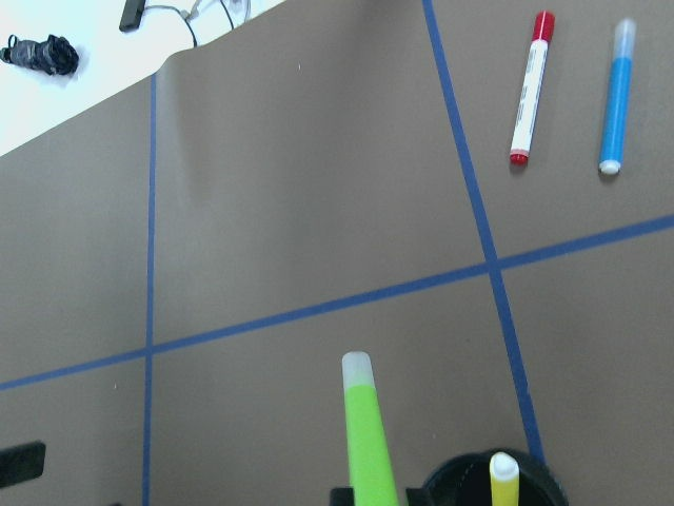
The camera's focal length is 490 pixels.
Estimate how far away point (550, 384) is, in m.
0.38
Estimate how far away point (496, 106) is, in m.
0.46
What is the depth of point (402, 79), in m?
0.51
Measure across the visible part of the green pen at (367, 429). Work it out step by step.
True size ≈ 1.4 cm
Opposite edges: (347, 434), (382, 427)
Size in pixels = √((382 - 347)² + (434 - 427)²) = 36 px
